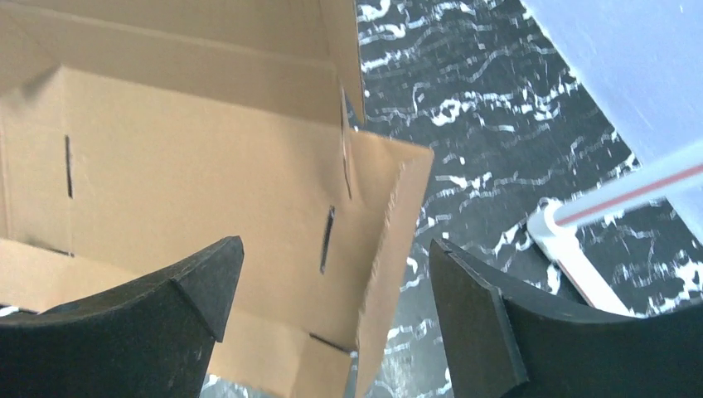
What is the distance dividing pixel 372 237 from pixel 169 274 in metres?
0.190

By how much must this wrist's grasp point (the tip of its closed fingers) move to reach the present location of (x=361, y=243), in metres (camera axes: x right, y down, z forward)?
(0.015, 0.014, 0.133)

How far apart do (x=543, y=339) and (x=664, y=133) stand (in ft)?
1.534

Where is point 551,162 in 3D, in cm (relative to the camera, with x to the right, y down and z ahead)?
(23.2, -4.6, 41.6)

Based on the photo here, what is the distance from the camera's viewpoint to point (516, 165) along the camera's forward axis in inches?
16.25

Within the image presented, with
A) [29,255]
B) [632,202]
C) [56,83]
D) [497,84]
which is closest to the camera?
[632,202]

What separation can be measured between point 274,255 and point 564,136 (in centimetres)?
36.4

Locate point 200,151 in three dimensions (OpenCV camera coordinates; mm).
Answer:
(-127, -43, 298)

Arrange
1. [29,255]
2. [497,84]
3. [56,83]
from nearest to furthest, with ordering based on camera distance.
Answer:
[56,83], [29,255], [497,84]

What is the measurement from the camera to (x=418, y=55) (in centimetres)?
44.8

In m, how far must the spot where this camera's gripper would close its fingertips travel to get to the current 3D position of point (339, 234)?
0.137

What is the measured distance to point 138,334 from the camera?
0.250ft

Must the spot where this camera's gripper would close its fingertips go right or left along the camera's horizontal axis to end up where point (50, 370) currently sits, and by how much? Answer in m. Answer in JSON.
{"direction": "left", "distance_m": 0.039}

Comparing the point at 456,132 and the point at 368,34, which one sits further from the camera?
the point at 368,34

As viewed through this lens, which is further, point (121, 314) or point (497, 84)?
point (497, 84)

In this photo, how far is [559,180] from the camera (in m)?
0.410

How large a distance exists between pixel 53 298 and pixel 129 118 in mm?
195

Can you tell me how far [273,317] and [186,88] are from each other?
206 millimetres

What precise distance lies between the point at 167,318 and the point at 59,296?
0.353 meters

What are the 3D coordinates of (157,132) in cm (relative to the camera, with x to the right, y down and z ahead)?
(-16.5, -6.0, 30.3)

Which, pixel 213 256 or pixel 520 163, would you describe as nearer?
pixel 213 256

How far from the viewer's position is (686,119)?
37.1 centimetres

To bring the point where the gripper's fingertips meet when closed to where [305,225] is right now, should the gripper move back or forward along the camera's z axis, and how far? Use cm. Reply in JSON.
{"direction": "forward", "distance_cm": 14.3}

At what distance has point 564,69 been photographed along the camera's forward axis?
45.5cm

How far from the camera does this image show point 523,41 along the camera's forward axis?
1.521 feet

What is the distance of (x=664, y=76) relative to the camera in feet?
1.218

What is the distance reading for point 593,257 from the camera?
1.269ft
